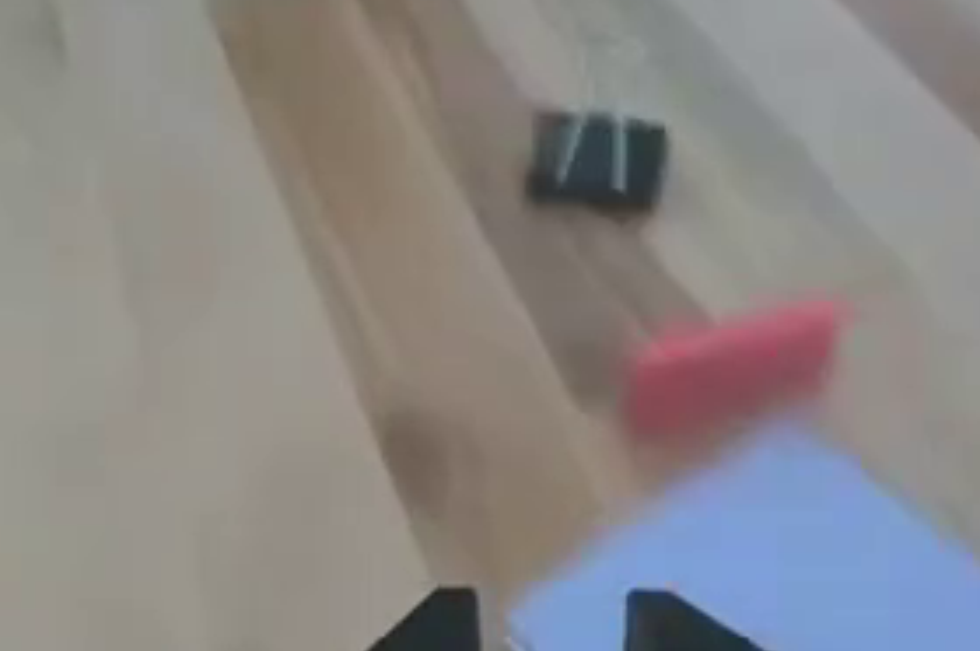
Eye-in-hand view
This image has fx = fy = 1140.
I need the length of the pink eraser near [715, 372].

4.6 cm

